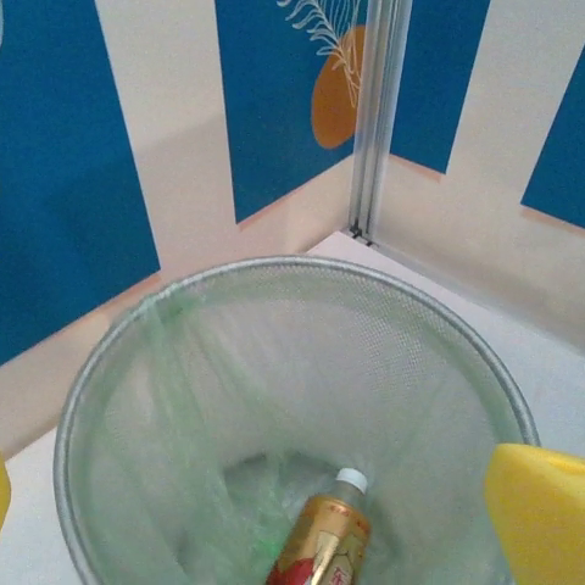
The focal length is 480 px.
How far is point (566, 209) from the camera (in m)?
0.594
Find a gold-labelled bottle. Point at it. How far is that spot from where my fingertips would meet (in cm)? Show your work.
Where the fingertips would meet: at (245, 470), depth ≈ 9.4 cm
Gold-labelled bottle: at (328, 538), depth ≈ 41.6 cm
Ahead = object depth − fingertip depth = 41.6 − 9.4 = 32.2 cm
Right of the fingertips ≈ 7.8 cm
Down from the fingertips ≈ 18.0 cm
Distance = √(ahead² + right² + down²) = √(32.2² + 7.8² + 18.0²) = 37.7 cm
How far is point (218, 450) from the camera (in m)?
0.464
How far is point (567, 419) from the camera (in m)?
0.545
